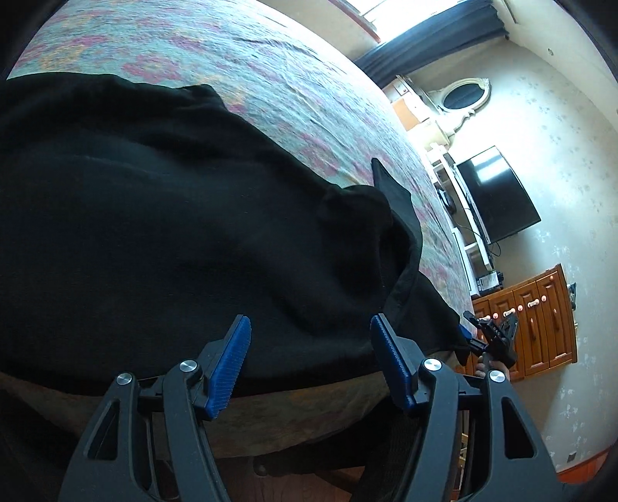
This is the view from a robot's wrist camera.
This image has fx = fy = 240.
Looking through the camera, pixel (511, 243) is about 1.427 m away.
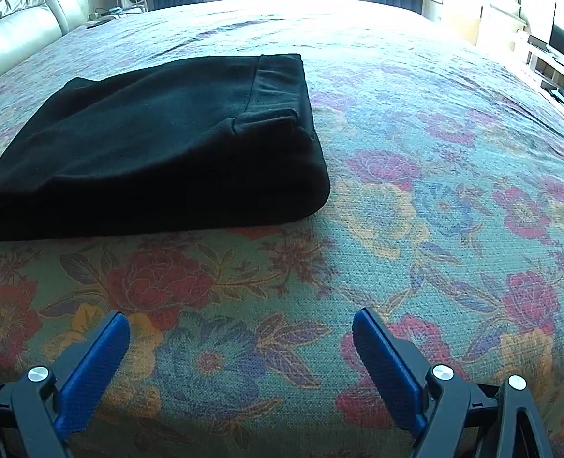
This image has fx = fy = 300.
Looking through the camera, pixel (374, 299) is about 0.144 m away.
